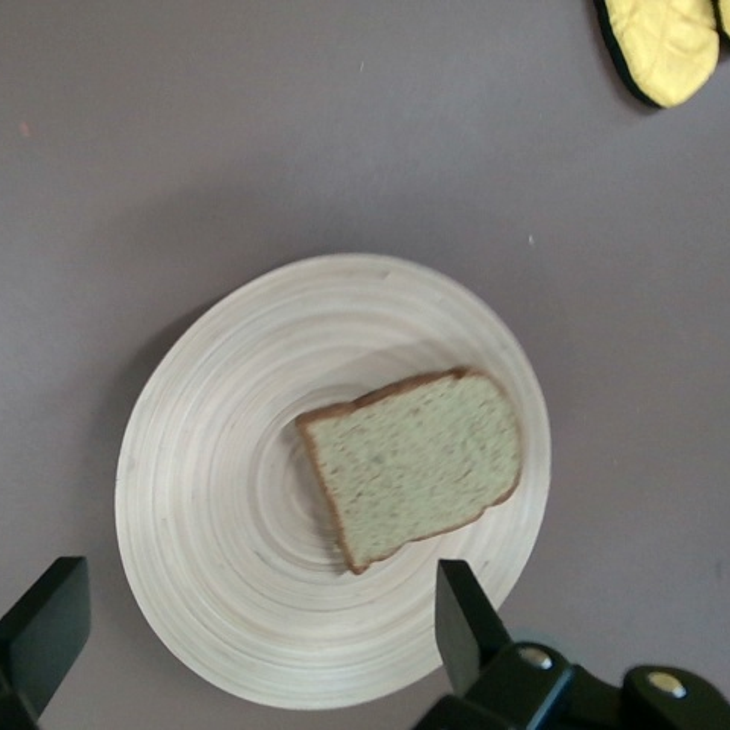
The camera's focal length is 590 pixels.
- Does the ray from the fingers go within 5 cm of the toast seen at (417,464)? Write 1 for yes and 0 for no.
= 0
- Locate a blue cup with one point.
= No blue cup in view
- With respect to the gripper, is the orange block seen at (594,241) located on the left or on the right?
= No orange block in this image
